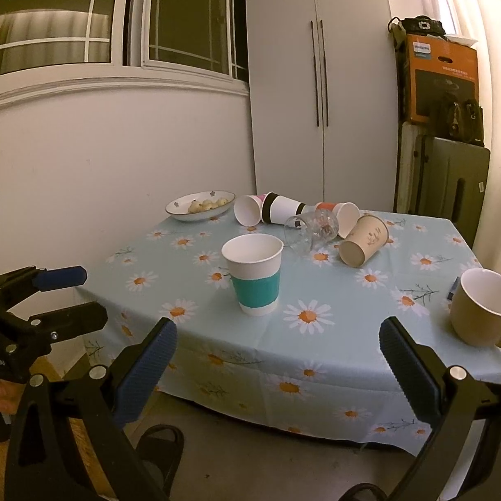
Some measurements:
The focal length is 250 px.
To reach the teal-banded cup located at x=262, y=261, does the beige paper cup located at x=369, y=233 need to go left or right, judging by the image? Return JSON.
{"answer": "left"}
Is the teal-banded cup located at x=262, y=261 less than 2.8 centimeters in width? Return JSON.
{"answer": false}
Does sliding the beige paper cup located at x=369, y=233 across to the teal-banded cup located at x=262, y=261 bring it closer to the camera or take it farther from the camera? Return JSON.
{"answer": "closer"}
